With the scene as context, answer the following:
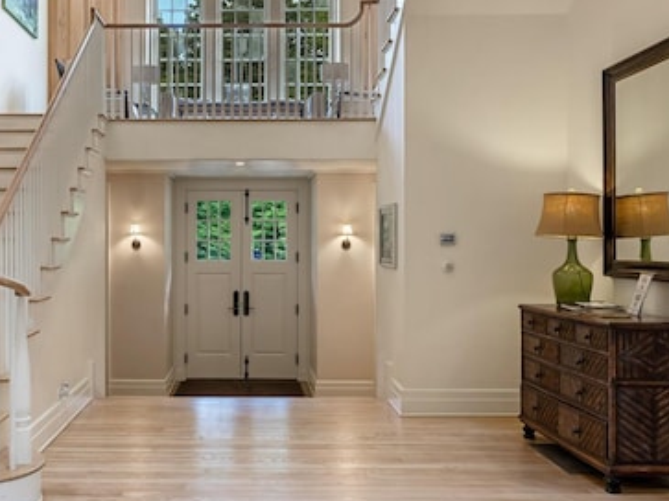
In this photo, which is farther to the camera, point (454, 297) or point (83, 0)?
point (83, 0)

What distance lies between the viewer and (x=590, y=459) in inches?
155

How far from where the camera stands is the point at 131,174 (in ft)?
24.3

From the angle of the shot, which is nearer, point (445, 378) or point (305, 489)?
point (305, 489)

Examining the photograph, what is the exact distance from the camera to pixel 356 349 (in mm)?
7632

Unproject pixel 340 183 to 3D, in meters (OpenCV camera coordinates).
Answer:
(0.05, -0.73, 7.57)

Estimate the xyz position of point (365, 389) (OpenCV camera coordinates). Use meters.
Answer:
(0.33, 1.52, 7.65)

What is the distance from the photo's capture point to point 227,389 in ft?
25.9

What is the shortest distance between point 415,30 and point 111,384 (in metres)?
4.93

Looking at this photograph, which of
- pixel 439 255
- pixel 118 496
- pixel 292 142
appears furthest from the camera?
pixel 292 142

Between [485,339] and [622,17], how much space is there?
2470 millimetres

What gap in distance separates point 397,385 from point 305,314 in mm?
2898

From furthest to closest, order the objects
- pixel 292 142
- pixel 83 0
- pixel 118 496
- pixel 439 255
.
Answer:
1. pixel 83 0
2. pixel 292 142
3. pixel 439 255
4. pixel 118 496

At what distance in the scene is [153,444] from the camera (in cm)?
440

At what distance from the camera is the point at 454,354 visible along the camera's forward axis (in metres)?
5.52

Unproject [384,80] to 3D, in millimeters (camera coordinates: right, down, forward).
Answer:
(438, -1544, 6325)

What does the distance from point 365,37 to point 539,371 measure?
4381 millimetres

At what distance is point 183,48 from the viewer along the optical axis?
8.12 meters

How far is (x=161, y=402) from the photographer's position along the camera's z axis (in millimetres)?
5630

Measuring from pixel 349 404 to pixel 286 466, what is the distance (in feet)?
5.90

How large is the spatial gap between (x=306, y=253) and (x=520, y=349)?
359 cm

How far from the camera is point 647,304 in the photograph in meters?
4.43

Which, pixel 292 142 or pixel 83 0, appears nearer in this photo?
pixel 292 142
